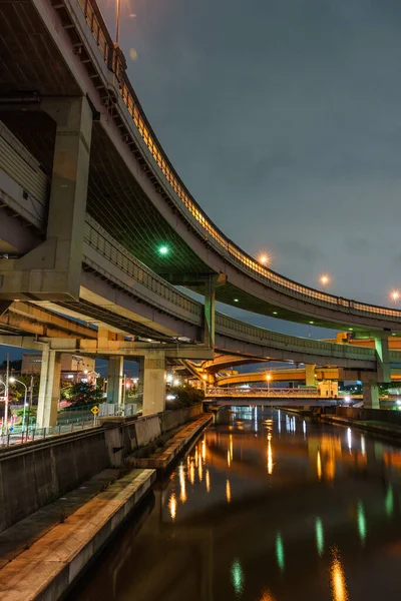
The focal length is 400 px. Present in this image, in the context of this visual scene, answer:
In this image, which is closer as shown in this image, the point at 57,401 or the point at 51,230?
the point at 51,230

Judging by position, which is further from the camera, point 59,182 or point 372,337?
point 372,337

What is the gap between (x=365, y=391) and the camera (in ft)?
210

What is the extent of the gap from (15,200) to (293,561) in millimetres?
12982

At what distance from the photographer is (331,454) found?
1208 inches

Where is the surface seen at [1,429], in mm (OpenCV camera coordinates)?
(-13052, 8449, 26312)

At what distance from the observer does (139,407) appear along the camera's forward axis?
178 feet

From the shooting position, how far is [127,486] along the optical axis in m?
14.9

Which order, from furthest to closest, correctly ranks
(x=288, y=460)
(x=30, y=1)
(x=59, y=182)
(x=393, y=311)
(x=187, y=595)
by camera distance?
(x=393, y=311), (x=288, y=460), (x=59, y=182), (x=30, y=1), (x=187, y=595)

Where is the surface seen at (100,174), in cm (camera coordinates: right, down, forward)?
(-506, -638, 2036)

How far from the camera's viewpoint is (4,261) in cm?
1312

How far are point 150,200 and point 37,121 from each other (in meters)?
7.93

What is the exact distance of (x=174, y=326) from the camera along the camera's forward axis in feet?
102

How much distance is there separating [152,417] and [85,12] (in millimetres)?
23947

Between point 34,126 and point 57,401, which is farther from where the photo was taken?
point 57,401

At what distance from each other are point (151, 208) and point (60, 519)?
18.2 meters

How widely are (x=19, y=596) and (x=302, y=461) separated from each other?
947 inches

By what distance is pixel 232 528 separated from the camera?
538 inches

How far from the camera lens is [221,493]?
18.4 metres

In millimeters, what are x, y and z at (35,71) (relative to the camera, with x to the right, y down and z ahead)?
(-5710, -7931, 13891)

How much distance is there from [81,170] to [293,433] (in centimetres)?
4175

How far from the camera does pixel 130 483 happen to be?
1545cm

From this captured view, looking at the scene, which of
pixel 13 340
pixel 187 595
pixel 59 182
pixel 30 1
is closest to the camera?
pixel 187 595
